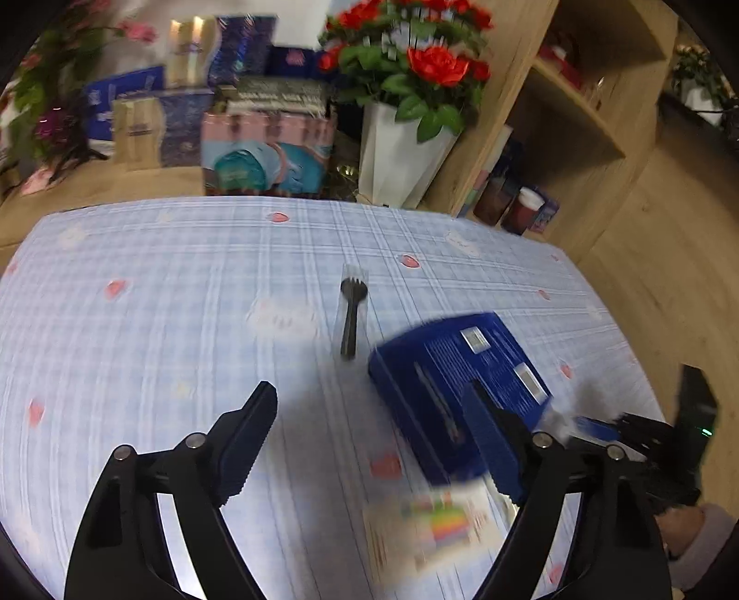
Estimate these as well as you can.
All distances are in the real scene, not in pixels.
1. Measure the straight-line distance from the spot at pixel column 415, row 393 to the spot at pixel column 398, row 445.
distance from the spot at pixel column 415, row 393 to the spot at pixel column 398, row 445 is roughly 5.2 centimeters
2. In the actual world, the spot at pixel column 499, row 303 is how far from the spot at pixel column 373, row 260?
Measured point to point, the spot at pixel column 499, row 303 and the spot at pixel column 373, row 260 are 18.8 centimeters apart.
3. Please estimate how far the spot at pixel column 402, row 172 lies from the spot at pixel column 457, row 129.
The distance separating the spot at pixel column 402, row 172 and the spot at pixel column 457, row 129 is roughly 14.2 centimeters.
